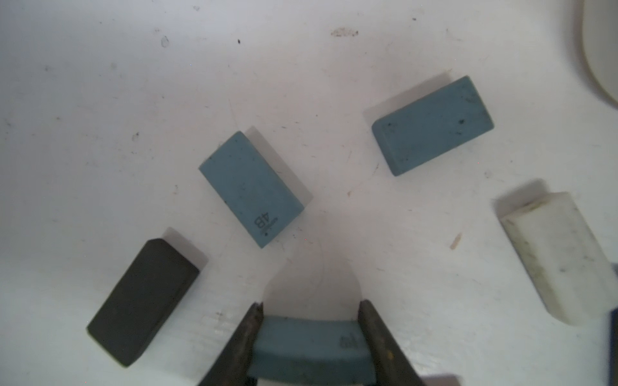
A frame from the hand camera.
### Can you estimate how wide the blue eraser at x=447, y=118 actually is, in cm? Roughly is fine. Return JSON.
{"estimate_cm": 2}

